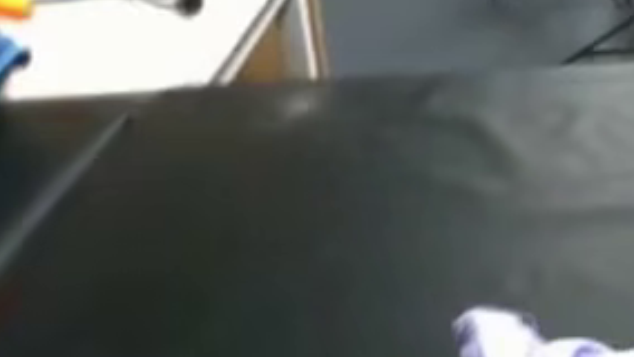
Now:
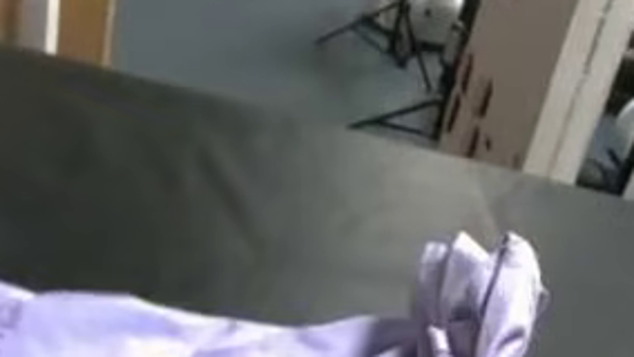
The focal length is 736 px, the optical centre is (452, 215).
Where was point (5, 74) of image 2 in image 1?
[389, 102]
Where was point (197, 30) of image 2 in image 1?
[383, 20]
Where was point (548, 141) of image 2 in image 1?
out of view
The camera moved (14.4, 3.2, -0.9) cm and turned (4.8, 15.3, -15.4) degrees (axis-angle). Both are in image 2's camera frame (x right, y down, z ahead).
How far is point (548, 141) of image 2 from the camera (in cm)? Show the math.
Same point in image 1: out of view, so can't triangulate
Estimated depth ≈ 135.5 cm
